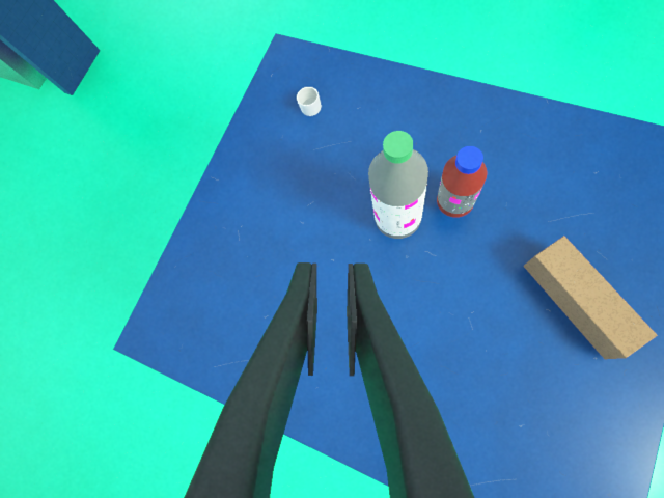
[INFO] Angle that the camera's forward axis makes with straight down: 18°
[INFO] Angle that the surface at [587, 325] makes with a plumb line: 0°
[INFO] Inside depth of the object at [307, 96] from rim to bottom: 0.03 meters
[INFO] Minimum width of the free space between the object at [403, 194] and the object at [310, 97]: 0.19 meters
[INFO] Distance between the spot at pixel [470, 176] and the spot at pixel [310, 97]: 0.32 meters
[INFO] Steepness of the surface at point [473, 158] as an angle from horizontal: 0°
